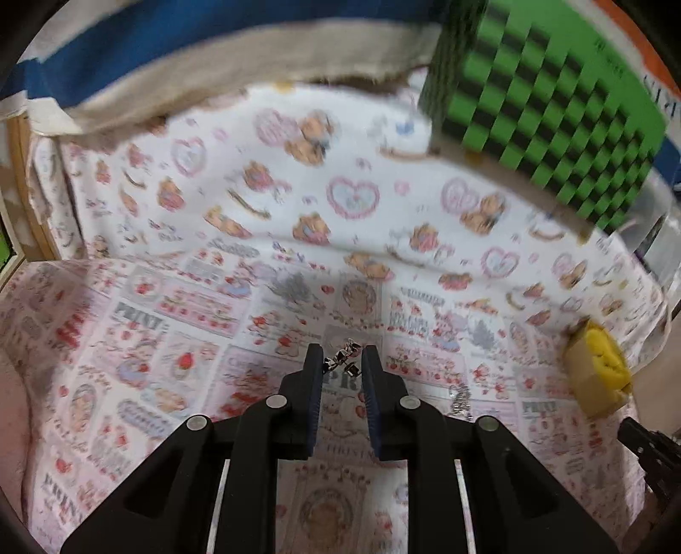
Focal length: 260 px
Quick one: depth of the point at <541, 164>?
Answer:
0.110 m
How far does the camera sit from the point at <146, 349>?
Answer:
0.140 m
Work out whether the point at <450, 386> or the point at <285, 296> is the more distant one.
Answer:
The point at <285, 296>
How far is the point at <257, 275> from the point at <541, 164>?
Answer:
0.221 m
